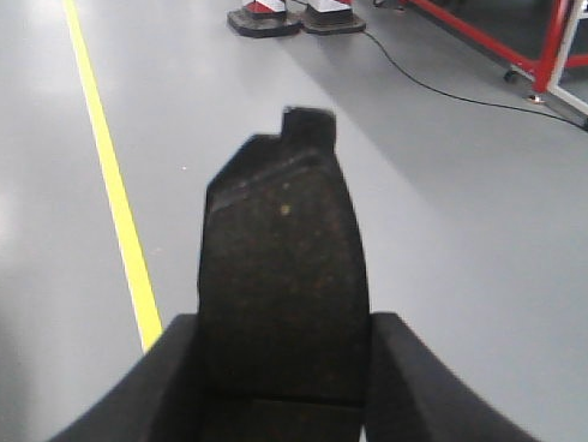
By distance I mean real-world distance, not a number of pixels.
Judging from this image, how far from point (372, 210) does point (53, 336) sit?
102.2 cm

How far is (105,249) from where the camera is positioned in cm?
171.6

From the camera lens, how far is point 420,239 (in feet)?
5.991

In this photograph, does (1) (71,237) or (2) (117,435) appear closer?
(2) (117,435)

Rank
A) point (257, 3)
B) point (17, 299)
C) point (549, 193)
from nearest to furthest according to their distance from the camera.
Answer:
1. point (17, 299)
2. point (549, 193)
3. point (257, 3)

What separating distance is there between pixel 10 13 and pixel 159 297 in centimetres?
248.2

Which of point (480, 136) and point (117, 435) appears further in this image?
point (480, 136)

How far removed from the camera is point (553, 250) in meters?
1.807

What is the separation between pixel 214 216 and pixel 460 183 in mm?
2069

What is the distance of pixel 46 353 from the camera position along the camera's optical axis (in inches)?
55.61

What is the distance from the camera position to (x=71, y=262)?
5.462 ft

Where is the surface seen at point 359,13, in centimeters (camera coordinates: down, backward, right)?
(-124.3, -352.4, 39.1)

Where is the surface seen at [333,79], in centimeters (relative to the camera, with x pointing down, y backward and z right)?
(-66.1, -274.9, 18.2)

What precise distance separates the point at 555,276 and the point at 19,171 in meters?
1.747

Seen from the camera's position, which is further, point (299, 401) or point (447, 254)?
point (447, 254)

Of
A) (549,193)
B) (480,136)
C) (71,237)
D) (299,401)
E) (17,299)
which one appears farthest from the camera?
(480,136)

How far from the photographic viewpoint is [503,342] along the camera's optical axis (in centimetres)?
150.5

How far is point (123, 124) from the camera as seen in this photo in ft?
7.597

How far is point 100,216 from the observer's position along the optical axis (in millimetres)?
1837

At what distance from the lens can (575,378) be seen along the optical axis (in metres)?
1.427

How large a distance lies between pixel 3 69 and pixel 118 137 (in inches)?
34.89

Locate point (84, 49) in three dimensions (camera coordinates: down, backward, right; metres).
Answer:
(-0.845, -2.894, -1.033)

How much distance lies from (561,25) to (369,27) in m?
1.191
